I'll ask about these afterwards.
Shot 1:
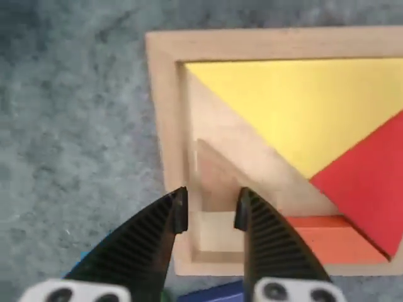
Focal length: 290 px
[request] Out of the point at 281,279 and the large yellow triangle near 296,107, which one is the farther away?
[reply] the large yellow triangle near 296,107
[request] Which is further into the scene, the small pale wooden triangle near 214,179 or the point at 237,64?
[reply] the small pale wooden triangle near 214,179
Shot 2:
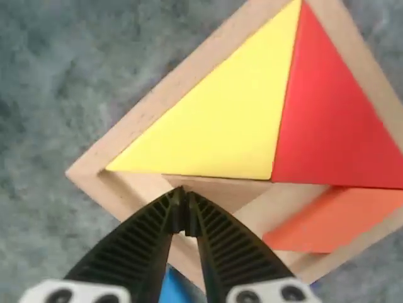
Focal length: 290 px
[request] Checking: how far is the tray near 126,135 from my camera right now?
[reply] 11.7 centimeters
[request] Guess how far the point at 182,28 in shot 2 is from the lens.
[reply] 11.2 centimeters
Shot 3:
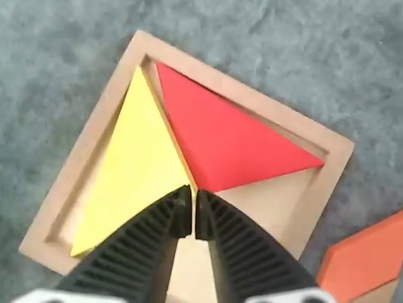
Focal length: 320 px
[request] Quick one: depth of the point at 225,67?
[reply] 17.2 centimeters
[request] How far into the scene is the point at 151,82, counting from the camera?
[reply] 16.9 centimeters
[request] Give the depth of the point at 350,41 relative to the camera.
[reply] 17.1 centimeters
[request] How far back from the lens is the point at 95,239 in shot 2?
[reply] 14.5 centimeters
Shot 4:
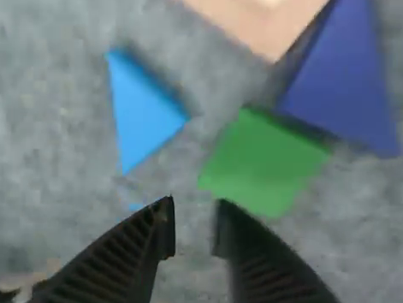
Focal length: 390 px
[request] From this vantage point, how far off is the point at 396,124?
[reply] 13.7 centimeters
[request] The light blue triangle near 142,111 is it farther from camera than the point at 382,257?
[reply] no
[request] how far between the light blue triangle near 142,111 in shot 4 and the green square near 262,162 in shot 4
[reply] 4.7 centimeters
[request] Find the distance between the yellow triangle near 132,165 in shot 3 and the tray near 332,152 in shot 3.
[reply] 10.0 centimeters
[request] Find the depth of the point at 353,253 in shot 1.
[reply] 14.4 centimeters
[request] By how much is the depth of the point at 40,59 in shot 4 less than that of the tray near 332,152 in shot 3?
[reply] 3.2 centimeters
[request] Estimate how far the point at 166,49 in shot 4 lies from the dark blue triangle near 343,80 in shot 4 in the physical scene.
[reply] 5.8 centimeters
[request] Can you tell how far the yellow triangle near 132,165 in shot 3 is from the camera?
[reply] 16.3 centimeters
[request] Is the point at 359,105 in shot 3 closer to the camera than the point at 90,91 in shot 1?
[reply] no
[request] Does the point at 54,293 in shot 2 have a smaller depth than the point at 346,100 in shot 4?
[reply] yes
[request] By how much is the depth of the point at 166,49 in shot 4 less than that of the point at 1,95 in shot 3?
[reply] 4.8 centimeters
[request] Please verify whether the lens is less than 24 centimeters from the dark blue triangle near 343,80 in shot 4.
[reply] yes
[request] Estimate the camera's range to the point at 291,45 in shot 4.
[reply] 12.5 centimeters
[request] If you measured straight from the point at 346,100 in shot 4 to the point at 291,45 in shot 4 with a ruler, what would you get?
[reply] 2.6 centimeters
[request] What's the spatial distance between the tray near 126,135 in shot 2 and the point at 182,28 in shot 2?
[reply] 4.8 centimeters
